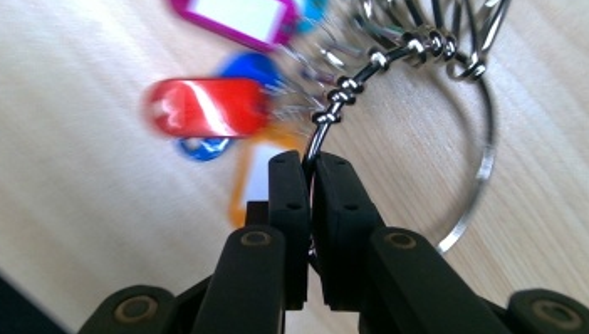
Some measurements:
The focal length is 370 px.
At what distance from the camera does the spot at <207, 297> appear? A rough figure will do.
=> I'd say 6 cm.
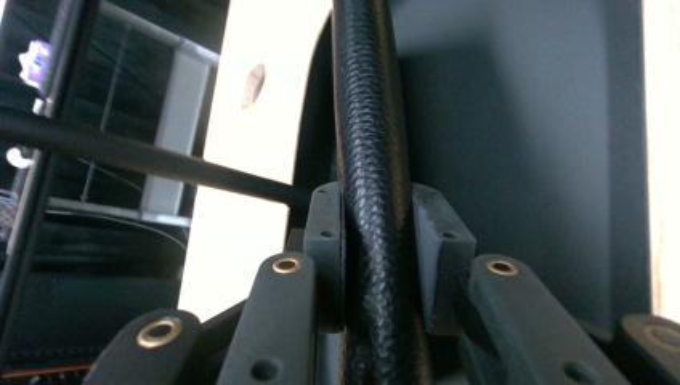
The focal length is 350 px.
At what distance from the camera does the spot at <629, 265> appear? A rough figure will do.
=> I'd say 11 cm.
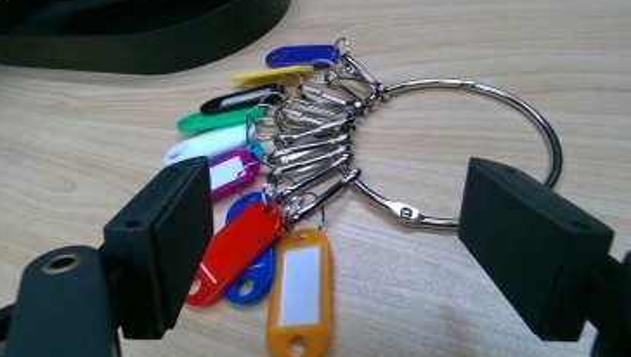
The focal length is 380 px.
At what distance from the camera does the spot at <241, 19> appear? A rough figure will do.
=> I'd say 23 cm.
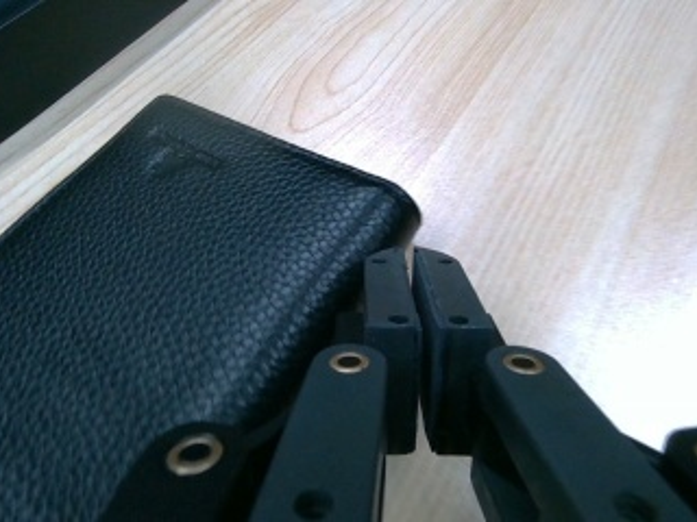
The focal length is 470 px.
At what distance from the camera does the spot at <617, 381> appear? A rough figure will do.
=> I'd say 11 cm.
